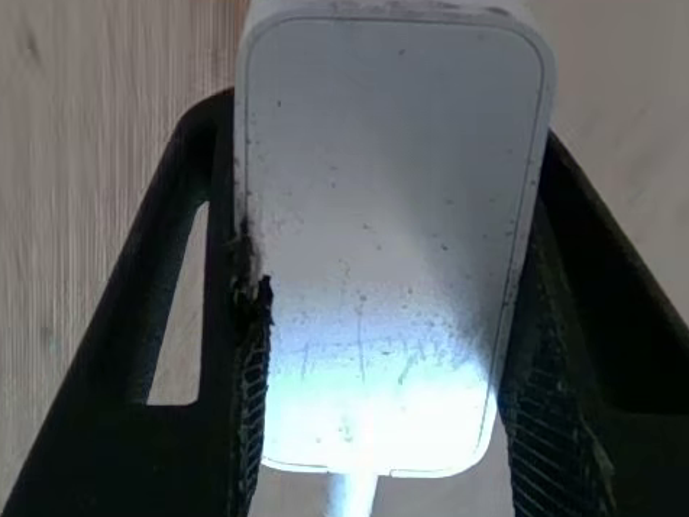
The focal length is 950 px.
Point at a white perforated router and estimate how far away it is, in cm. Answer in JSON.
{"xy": [392, 71], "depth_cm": 8.6}
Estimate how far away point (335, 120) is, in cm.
8.8
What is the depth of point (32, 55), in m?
0.167
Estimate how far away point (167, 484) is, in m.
0.072
